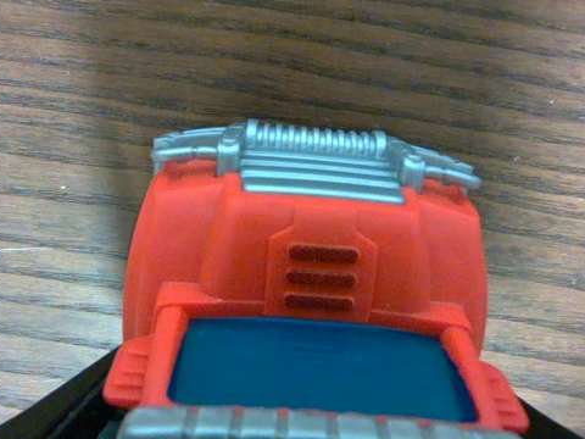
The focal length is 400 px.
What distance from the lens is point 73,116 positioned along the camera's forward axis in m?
0.091

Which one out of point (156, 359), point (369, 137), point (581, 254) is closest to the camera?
point (156, 359)

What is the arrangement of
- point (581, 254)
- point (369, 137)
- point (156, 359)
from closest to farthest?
1. point (156, 359)
2. point (369, 137)
3. point (581, 254)

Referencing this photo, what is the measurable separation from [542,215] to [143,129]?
0.101m

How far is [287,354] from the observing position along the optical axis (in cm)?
6.4

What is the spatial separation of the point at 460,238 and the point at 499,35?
48 millimetres

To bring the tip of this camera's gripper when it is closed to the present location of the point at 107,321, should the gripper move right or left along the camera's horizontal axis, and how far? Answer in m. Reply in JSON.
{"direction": "left", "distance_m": 0.047}

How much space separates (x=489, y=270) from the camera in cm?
10.6

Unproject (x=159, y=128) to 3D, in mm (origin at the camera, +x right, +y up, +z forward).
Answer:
(-32, 21, 92)

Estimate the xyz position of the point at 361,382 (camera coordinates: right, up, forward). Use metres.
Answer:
(0.011, -0.025, 0.062)

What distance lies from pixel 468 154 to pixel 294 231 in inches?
2.11

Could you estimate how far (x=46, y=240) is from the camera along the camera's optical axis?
3.95 inches

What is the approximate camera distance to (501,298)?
10.9 cm

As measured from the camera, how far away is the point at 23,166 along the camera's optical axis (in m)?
0.094

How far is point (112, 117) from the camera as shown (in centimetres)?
9.1

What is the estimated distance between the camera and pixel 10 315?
107mm

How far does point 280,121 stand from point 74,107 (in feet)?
0.158

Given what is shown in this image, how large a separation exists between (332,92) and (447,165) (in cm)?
3.0

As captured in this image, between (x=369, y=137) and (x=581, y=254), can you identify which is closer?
(x=369, y=137)

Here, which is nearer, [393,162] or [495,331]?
[393,162]

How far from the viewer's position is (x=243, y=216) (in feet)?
0.217

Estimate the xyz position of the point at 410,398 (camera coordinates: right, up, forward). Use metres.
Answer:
(0.018, -0.027, 0.061)

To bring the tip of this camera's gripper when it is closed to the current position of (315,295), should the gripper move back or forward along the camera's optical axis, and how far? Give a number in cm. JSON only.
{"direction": "back", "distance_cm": 2.6}

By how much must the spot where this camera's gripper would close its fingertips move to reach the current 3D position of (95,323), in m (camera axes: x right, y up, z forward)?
(-0.050, 0.005, 0.013)

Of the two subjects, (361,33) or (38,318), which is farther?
(38,318)

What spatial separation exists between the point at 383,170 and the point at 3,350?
0.117m

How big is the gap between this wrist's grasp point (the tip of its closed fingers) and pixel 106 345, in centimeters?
5.1
